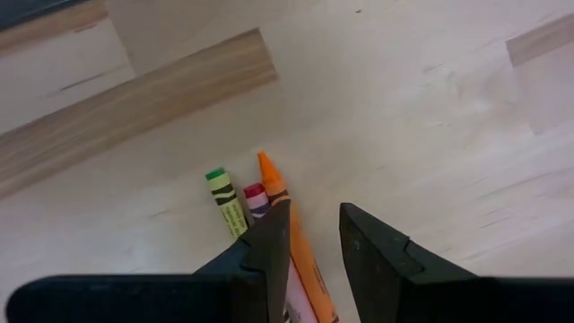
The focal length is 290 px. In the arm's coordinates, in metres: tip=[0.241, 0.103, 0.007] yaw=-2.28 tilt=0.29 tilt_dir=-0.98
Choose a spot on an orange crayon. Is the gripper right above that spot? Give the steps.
Orange crayon: at (275, 189)
Where the gripper would land: (310, 206)
Offset right in the picture ≈ -0.015 m
Offset up in the picture ≈ 0.008 m
Picture right, in the arm's axes = (cos(yaw), sin(yaw)) = (cos(-2.28), sin(-2.28)) = (-0.651, -0.759)
Picture up, in the arm's axes = (-sin(yaw), cos(yaw)) = (0.759, -0.651)
Move = offset right * picture right + offset up * picture up = -0.015 * (-0.651, -0.759) + 0.008 * (0.759, -0.651) = (0.016, 0.006) m
Target = tip + move = (0.241, 0.103) + (0.016, 0.006) = (0.257, 0.109) m
Distance to move = sqrt(0.016^2 + 0.006^2) = 0.017 m
Lined up (within 0.02 m)? 0.017 < 0.02, so yes
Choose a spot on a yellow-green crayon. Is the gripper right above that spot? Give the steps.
Yellow-green crayon: at (224, 193)
Where the gripper would land: (310, 206)
Offset right in the picture ≈ -0.036 m
Offset up in the picture ≈ 0.008 m
Picture right, in the arm's axes = (cos(yaw), sin(yaw)) = (cos(-2.28), sin(-2.28)) = (-0.651, -0.759)
Picture up, in the arm's axes = (-sin(yaw), cos(yaw)) = (0.759, -0.651)
Move = offset right * picture right + offset up * picture up = -0.036 * (-0.651, -0.759) + 0.008 * (0.759, -0.651) = (0.030, 0.022) m
Target = tip + move = (0.241, 0.103) + (0.030, 0.022) = (0.271, 0.125) m
Distance to move = sqrt(0.030^2 + 0.022^2) = 0.037 m
Lined up (within 0.02 m)? 0.037 >= 0.02, so no
